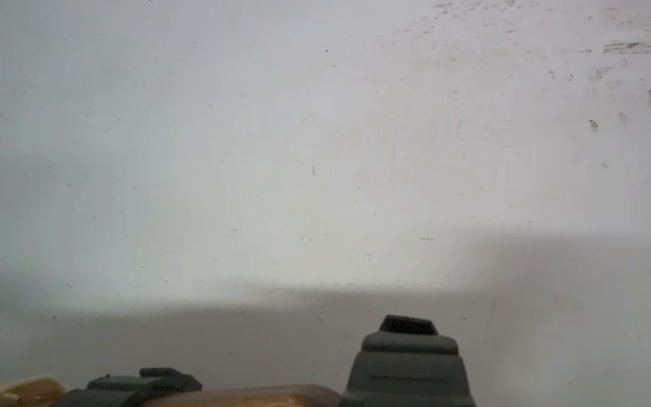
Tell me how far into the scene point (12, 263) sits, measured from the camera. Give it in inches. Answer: 13.6 inches
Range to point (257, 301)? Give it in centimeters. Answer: 24.8 centimeters
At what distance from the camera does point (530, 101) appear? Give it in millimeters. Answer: 245 millimeters
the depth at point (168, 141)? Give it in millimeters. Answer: 352 millimeters
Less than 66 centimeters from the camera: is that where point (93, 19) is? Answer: yes
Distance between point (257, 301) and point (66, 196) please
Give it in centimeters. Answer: 20.7 centimeters
